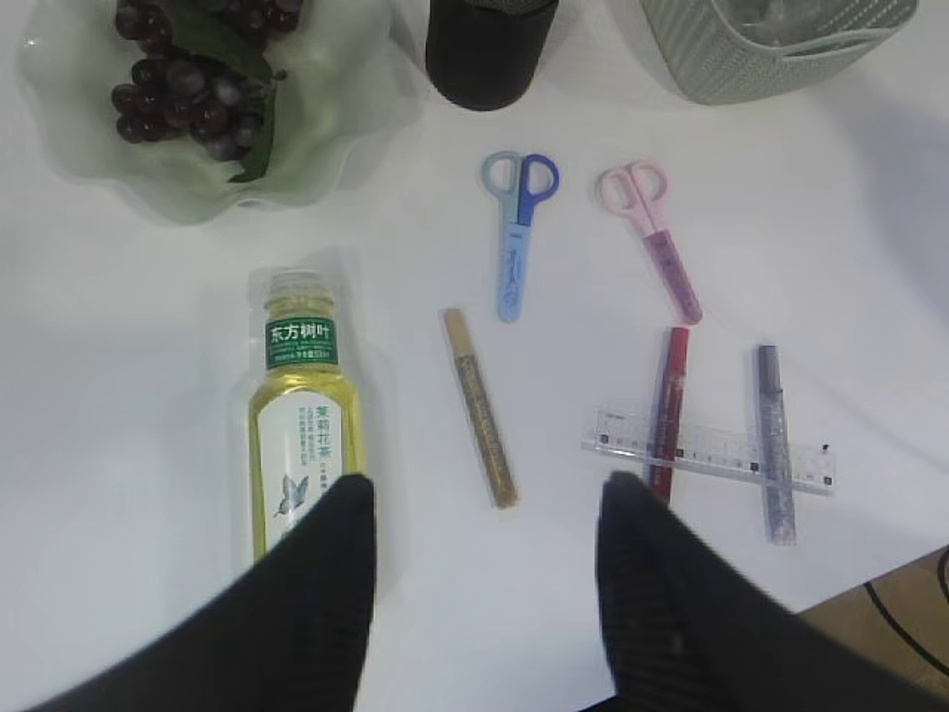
To align with the gripper, the bottle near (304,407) must be shifted in the image frame to the right.
To place the bottle at the scissors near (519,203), the robot would have to move it horizontally to the right in the image.
In this shot, the vertical image direction of the bottle with respect to the scissors is down.
